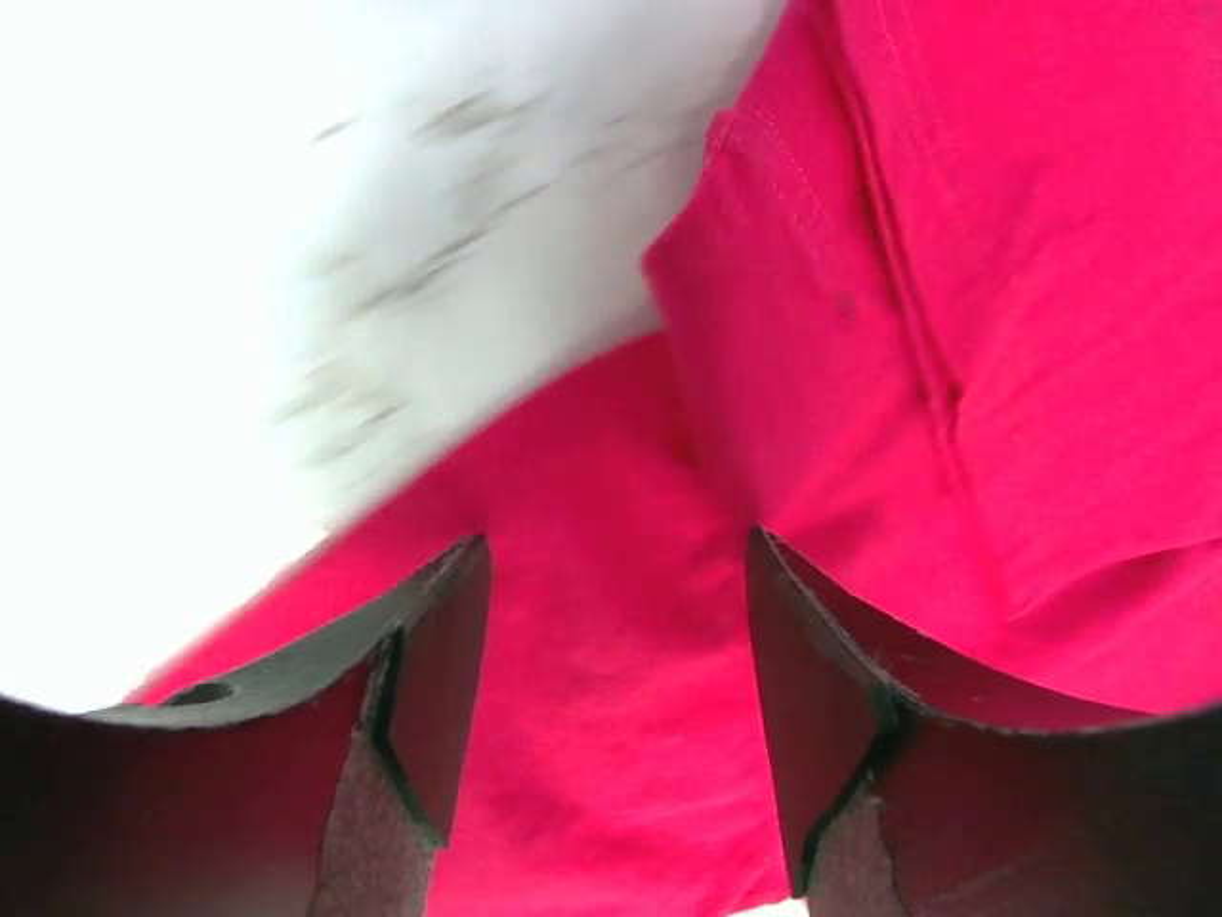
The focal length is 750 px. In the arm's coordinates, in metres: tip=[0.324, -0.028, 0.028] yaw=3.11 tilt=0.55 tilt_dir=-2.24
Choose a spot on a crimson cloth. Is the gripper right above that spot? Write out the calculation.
Crimson cloth: at (936, 277)
Spot straight below the gripper: (584, 511)
Offset right in the image ≈ 0.083 m
Offset up in the image ≈ 0.046 m
Image right, in the arm's axes = (cos(yaw), sin(yaw)) = (cos(3.11), sin(3.11)) = (-1.000, 0.032)
Image up, in the arm's axes = (-sin(yaw), cos(yaw)) = (-0.032, -1.000)
Move = offset right * image right + offset up * image up = 0.083 * (-1.000, 0.032) + 0.046 * (-0.032, -1.000) = (-0.084, -0.043) m
Target = tip + move = (0.324, -0.028) + (-0.084, -0.043) = (0.240, -0.071) m
Length of the move = sqrt((-0.084)^2 + (-0.043)^2) = 0.094 m
Lined up (within 0.02 m)? 0.094 >= 0.02, so no
